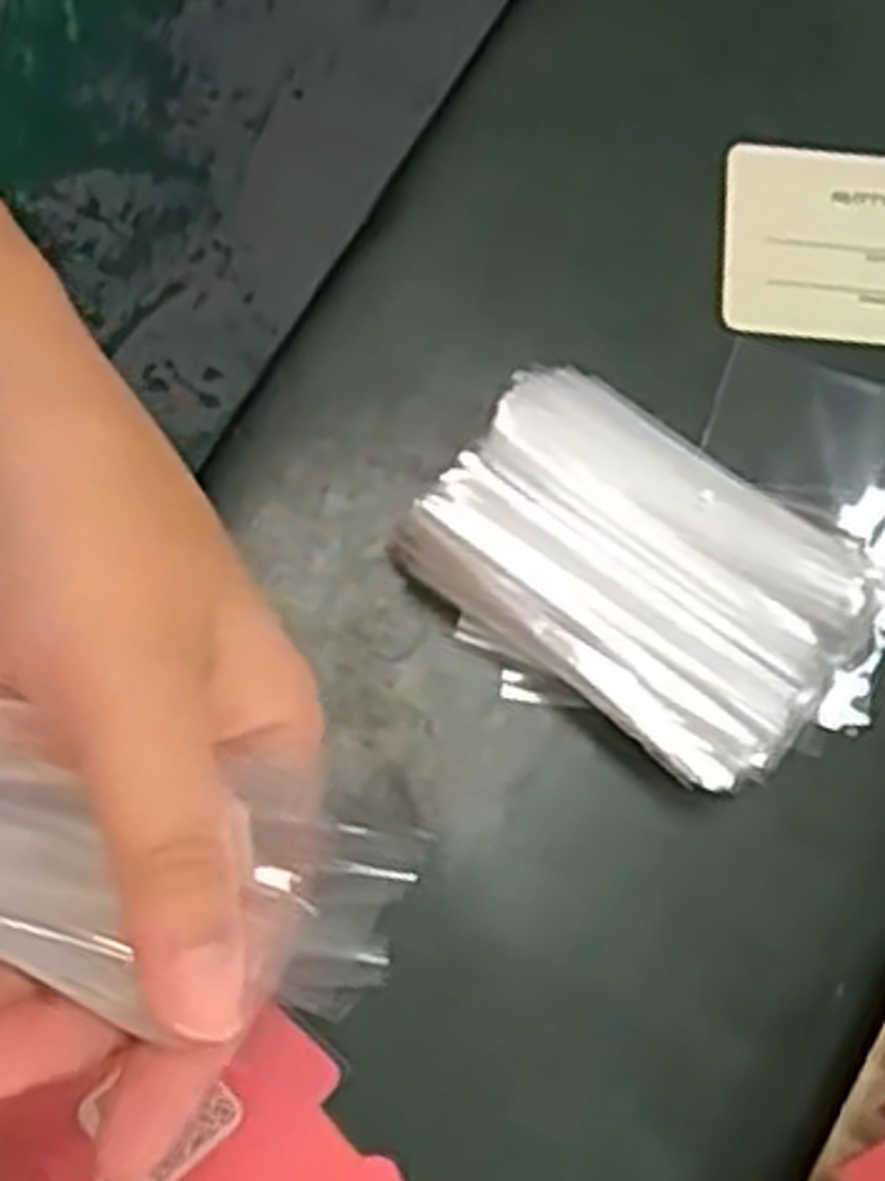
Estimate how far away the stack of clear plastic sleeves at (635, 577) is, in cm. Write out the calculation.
Endpoints: (460, 451), (816, 716)
True size ≈ 10.4 cm
Size in the image = √((816 − 460)² + (716 − 451)²) = 444 px
Focal length ≈ 1440 px
Distance from the camera = focal length × true size ÷ size in the image = 1440 × 10.4 ÷ 444 = 33.7 cm
